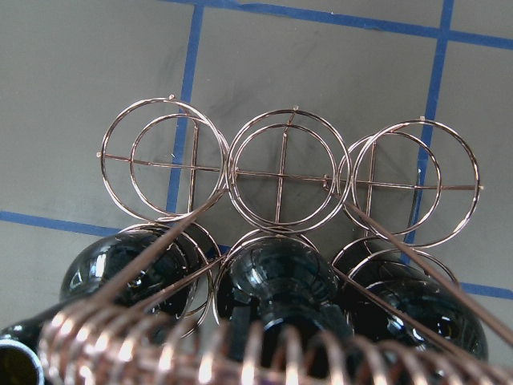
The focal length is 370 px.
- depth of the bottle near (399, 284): 22.7 cm.
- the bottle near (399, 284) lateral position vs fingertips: 7.5 cm to the right.
